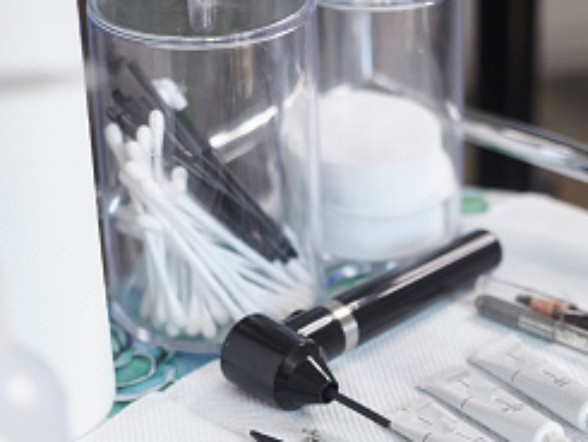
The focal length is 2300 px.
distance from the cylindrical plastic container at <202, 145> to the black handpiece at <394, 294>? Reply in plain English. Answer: My estimate is 8.5 cm.
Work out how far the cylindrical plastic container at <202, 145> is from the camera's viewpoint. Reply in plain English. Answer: Somewhere near 80.0 cm.
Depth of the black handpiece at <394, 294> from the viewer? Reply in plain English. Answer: About 81.2 cm.
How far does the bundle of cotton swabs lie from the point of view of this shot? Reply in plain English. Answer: 80.0 cm or so.
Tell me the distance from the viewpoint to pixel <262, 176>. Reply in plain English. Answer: Close to 82.1 cm.
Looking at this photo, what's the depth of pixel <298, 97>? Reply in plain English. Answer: 81.7 cm from the camera.
